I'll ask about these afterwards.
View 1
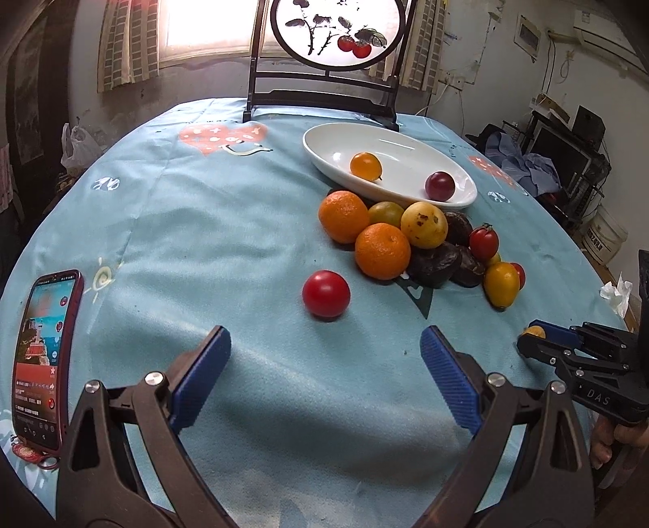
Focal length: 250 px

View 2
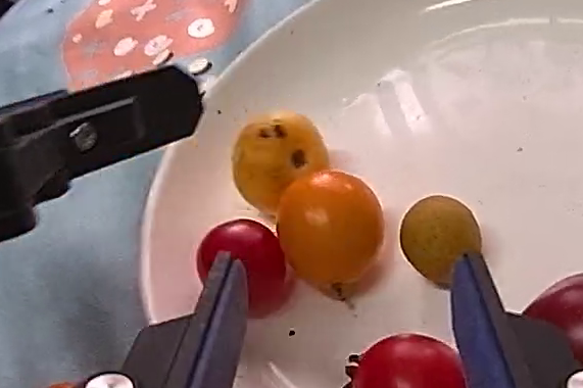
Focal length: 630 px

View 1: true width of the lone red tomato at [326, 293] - 1.3 inches
